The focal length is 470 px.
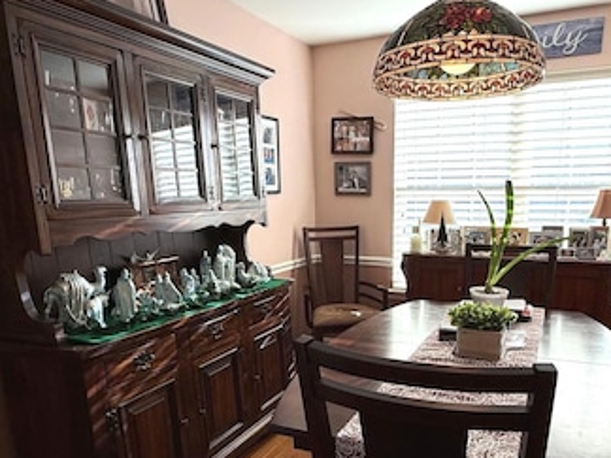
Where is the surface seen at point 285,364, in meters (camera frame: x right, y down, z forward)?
(-0.10, 0.83, 2.75)

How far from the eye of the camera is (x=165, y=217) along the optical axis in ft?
6.98

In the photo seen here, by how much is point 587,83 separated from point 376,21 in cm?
148

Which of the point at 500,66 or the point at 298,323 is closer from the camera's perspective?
the point at 500,66

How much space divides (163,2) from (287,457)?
242 cm

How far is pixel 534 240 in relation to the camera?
10.3ft

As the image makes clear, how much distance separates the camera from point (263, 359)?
2552 mm

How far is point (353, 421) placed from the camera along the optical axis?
1.15 metres

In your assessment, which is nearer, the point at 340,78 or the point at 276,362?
the point at 276,362

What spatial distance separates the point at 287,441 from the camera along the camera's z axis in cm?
264

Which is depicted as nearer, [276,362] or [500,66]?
[500,66]

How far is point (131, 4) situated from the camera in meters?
2.43

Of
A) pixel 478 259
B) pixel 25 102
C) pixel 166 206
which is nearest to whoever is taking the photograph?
pixel 25 102

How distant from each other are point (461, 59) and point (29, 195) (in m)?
1.45

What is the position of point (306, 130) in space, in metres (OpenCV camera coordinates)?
(0.04, -0.76, 4.00)

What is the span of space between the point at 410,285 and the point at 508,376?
108 inches

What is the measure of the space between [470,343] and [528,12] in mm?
2693

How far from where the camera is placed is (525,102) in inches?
132

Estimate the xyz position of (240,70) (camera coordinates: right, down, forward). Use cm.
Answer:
(-31, -79, 262)

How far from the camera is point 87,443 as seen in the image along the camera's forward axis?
1653mm

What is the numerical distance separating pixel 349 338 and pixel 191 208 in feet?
3.16

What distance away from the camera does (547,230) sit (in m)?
3.15

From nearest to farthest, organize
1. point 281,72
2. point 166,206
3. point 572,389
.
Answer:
point 572,389 < point 166,206 < point 281,72
